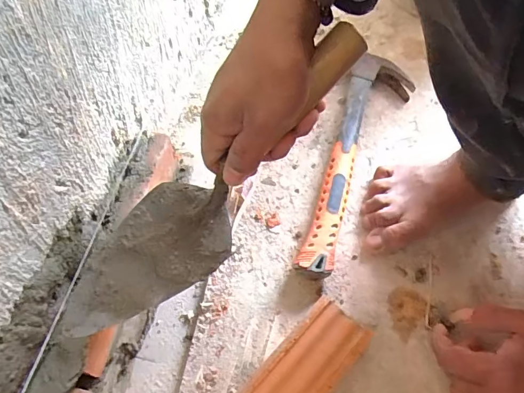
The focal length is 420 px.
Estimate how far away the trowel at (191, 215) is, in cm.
33.7
